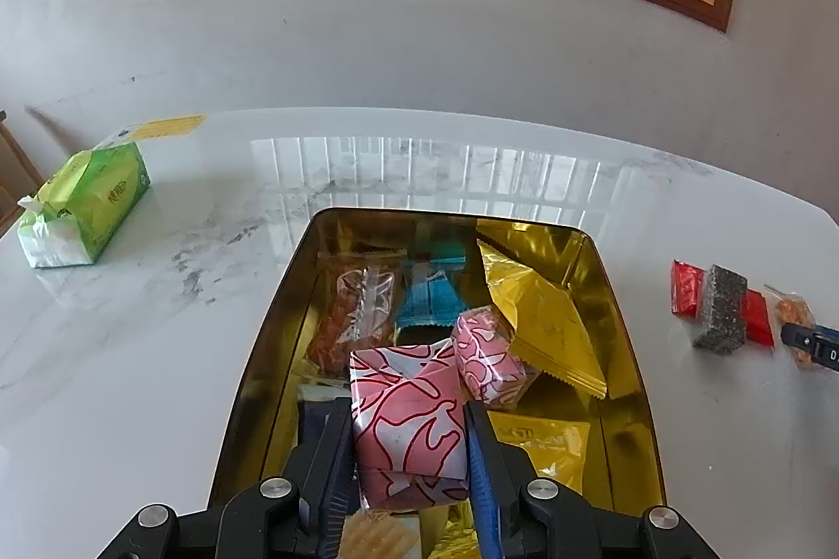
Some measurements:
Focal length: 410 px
In the image, to move the pink-and-white package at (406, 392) to the green tissue pack, is the direction down or up?
Up.
Across the image, toward the green tissue pack, which way does the pink-and-white package need to go? Left or right?
Left.
The pink-and-white package narrower than 50 millimetres? True or false?
True.
is the pink-and-white package closer to the camera than the green tissue pack or farther? one word please
Closer.
